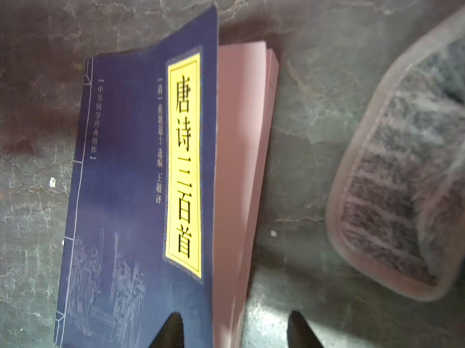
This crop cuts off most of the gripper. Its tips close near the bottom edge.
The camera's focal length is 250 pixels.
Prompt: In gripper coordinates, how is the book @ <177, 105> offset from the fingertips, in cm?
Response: 2.9 cm to the left, 6.7 cm up, 6.3 cm forward

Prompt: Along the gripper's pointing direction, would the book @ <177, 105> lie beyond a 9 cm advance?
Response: no

